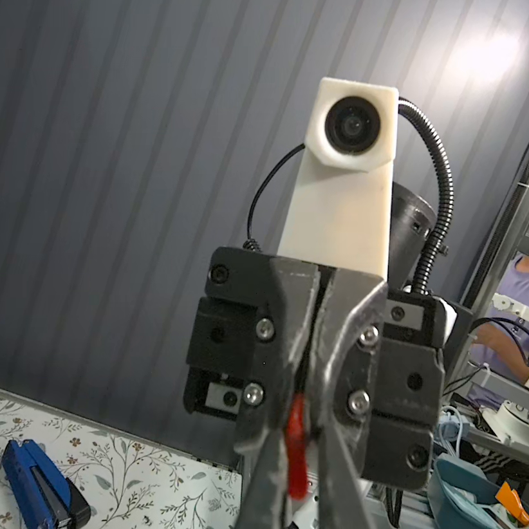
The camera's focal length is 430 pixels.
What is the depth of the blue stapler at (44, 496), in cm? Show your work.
Physical size ≈ 13.6 cm
Edges: (13, 440), (63, 528)
Size in pixels = √((63 − 13)² + (528 − 440)²) = 101 px
Depth = focal length × physical size ÷ size in pixels = 430 × 13.6 ÷ 101 = 57.9 cm
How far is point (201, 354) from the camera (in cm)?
17.8
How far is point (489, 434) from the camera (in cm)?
125.8
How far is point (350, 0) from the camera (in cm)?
70.7
